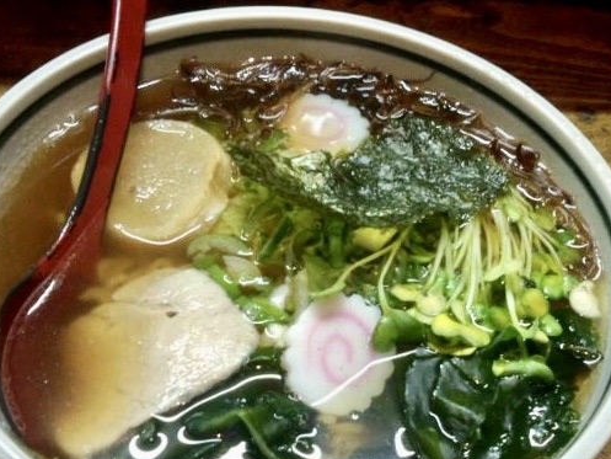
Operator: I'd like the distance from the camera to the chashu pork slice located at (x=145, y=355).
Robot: ~380 mm
